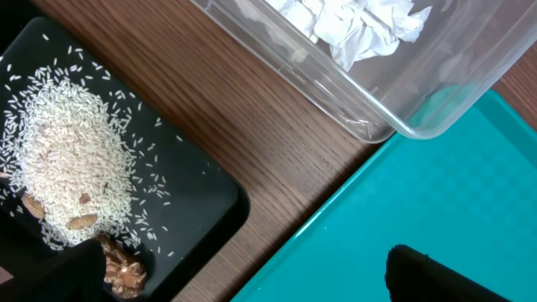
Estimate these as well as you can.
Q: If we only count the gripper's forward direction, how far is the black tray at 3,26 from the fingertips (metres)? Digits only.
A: 0.201
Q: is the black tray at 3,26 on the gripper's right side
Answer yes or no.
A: No.
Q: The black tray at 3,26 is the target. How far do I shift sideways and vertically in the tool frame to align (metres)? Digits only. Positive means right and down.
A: -0.209, -0.058
